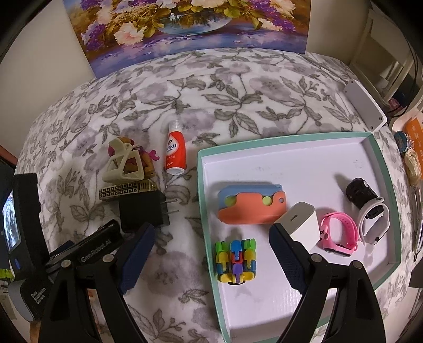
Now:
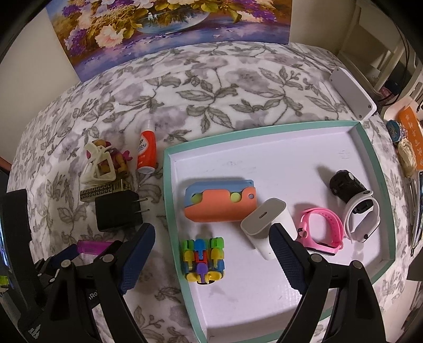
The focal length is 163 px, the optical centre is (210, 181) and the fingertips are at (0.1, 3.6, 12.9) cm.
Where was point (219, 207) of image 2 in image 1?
[252, 210]
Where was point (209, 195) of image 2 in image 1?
[242, 198]
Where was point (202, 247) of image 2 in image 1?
[239, 248]
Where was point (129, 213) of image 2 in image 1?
[158, 214]
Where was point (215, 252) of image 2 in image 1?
[249, 253]
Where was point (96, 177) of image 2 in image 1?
[123, 176]
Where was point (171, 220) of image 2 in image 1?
[204, 222]
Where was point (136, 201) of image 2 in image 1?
[164, 202]
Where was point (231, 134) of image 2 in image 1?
[260, 140]
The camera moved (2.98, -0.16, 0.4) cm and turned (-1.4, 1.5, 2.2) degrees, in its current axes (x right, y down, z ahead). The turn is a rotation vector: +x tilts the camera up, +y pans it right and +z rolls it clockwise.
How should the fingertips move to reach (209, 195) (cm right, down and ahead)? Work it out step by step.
In image 1: (242, 198)
Lens distortion: small
Without the rotation = (242, 198) rotated by (1.4, -1.5, -2.2) degrees = (238, 193)
Parallax in x = 238 - 209 = 29 px
Pixels from centre = 238 - 210 = 28 px
Depth = (focal length × move right - pixels from centre × move ahead) / parallax = (163 × 2.98 - 28 × 0.4) / 29 = (485.74 - 11.2) / 29 = 474.54 / 29 = 16.4 cm
Right of the camera = (x - centre x) × depth / focal length = (209 - 210) × 16.4 / 163 = -0.1 cm
Down from the camera = (y - centre y) × depth / focal length = (195 - 181) × 16.4 / 163 = 1.4 cm
From the fingertips = (right, down, depth) - fingertips = (-0.1, 1.4, 16.4) - (0.1, 3.6, 12.9) = (-0.2, -2.2, 3.5) cm
Between the fingers? no
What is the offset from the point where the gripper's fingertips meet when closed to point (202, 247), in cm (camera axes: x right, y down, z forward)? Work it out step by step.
In image 1: (239, 248)
Lens distortion: small
Without the rotation = (239, 248) rotated by (1.4, -1.5, -2.2) degrees = (237, 242)
Parallax in x = 237 - 202 = 35 px
Pixels from centre = 237 - 210 = 27 px
Depth = (focal length × move right - pixels from centre × move ahead) / parallax = (163 × 2.98 - 27 × 0.4) / 35 = (485.74 - 10.8) / 35 = 474.94 / 35 = 13.6 cm
Right of the camera ≈ -0.7 cm
Down from the camera ≈ 5.9 cm
From the fingertips = (right, down, depth) - fingertips = (-0.7, 5.9, 13.6) - (0.1, 3.6, 12.9) = (-0.8, 2.3, 0.7) cm
Between the fingers? no
